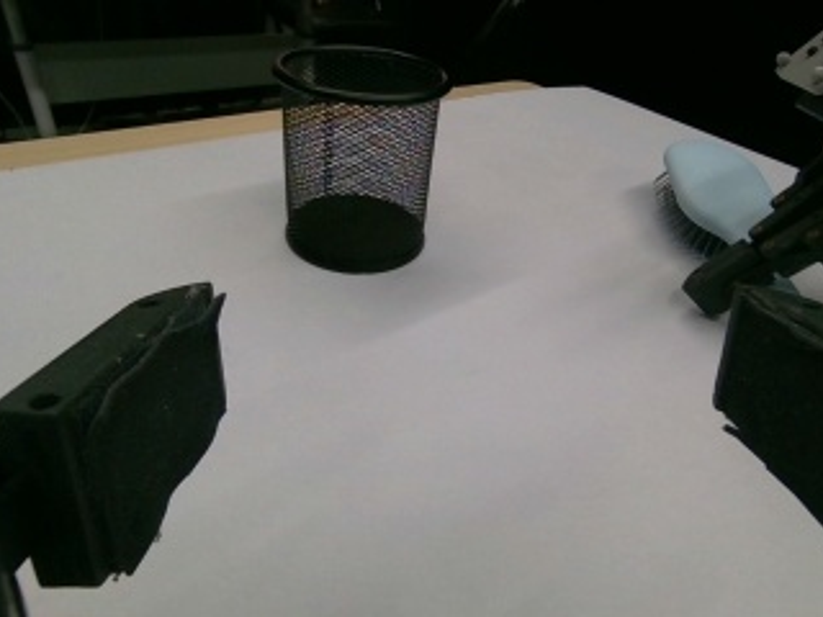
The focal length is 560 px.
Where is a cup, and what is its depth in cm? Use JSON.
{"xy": [379, 173], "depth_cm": 27.9}
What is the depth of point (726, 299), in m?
0.299
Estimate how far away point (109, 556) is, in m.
0.065
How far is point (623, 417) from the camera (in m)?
0.250
